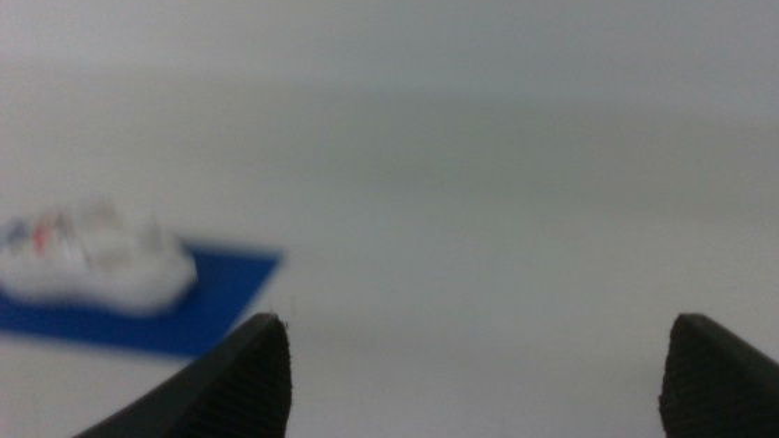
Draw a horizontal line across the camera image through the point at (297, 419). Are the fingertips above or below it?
above
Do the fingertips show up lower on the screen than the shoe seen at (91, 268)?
yep
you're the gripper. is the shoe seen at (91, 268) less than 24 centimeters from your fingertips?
nope
